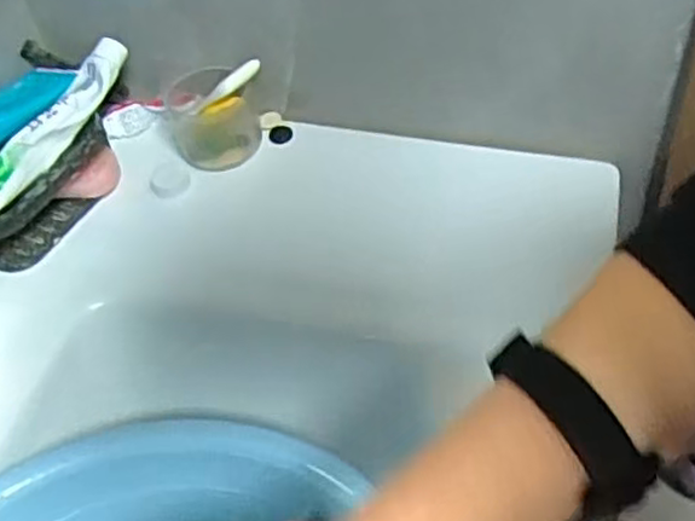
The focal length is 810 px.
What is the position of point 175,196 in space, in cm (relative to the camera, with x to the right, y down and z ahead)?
(-14.3, -5.5, 68.6)

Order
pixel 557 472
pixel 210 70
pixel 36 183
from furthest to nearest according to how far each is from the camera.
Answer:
1. pixel 210 70
2. pixel 36 183
3. pixel 557 472

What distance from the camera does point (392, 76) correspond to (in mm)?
674

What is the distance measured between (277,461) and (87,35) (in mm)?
416

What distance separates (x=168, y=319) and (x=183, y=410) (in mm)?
72

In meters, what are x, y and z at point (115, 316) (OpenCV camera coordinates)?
(-0.174, 0.040, 0.632)

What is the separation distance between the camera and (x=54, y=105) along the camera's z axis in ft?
2.138

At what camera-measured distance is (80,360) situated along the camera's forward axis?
632 millimetres

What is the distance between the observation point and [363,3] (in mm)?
622

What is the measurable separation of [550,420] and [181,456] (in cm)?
28.6

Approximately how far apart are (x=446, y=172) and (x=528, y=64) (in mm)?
120

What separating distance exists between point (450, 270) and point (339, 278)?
0.303 feet

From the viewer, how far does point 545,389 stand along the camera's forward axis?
1.085 ft

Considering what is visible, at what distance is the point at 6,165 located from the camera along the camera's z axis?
2.035ft

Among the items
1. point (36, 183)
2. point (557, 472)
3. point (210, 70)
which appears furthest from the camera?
point (210, 70)

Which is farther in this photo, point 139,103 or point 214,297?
point 139,103

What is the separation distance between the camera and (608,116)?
0.642m

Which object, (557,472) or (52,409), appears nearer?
(557,472)

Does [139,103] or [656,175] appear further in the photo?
[139,103]

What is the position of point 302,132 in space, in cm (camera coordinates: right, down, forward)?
(-4.0, -11.5, 72.1)

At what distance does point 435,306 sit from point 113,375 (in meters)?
0.249

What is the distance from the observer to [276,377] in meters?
0.637

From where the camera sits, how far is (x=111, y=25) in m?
0.707
